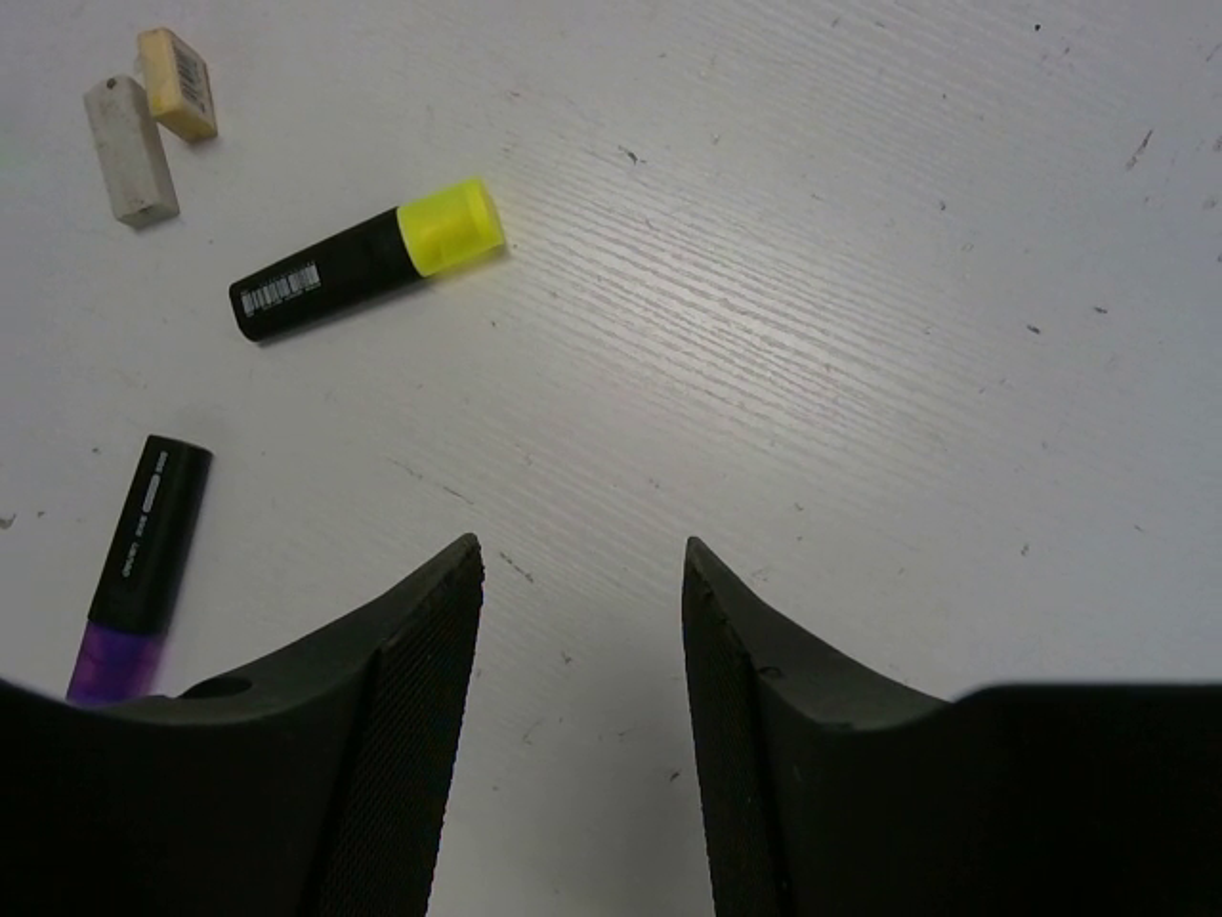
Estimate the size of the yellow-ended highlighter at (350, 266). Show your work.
Actual size ≈ 10.5 cm
Edges: (236, 313), (494, 209)
Size in the image = √((494 − 236)² + (313 − 209)²) = 278 px
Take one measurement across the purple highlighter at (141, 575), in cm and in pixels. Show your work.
Actual size ≈ 2.6 cm
Edges: (105, 565), (176, 586)
Size in the image = √((176 − 105)² + (586 − 565)²) = 74 px
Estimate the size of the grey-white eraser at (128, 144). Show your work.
Actual size ≈ 5.9 cm
Edges: (111, 79), (150, 225)
Size in the image = √((150 − 111)² + (225 − 79)²) = 151 px
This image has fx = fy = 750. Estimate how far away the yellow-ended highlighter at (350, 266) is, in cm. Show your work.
Depth = focal length × actual size / size in the image = 750 × 10.5 / 278 = 28.3 cm
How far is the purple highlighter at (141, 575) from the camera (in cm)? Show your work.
Depth = focal length × actual size / size in the image = 750 × 2.6 / 74 = 26.4 cm
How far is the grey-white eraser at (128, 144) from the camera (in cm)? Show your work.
Depth = focal length × actual size / size in the image = 750 × 5.9 / 151 = 29.3 cm
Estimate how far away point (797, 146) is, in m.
0.26
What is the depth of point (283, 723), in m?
0.06
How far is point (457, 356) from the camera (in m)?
0.28
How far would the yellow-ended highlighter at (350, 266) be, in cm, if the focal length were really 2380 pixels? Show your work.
Depth = focal length × actual size / size in the image = 2380 × 10.5 / 278 = 89.9 cm
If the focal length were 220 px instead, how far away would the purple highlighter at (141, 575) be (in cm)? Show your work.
Depth = focal length × actual size / size in the image = 220 × 2.6 / 74 = 7.7 cm
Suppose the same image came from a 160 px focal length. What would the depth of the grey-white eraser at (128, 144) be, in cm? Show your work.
Depth = focal length × actual size / size in the image = 160 × 5.9 / 151 = 6.3 cm
